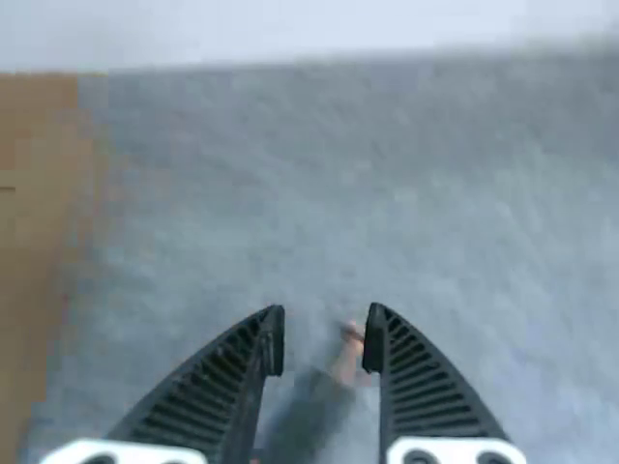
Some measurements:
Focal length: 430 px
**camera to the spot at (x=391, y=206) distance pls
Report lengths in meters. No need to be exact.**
~0.20 meters

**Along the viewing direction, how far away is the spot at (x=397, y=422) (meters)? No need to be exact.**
~0.08 meters

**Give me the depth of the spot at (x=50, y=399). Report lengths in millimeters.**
~158 millimeters

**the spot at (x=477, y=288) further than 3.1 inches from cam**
yes

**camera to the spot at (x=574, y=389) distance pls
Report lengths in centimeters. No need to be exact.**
~16 centimeters

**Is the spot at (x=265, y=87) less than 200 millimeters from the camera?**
no

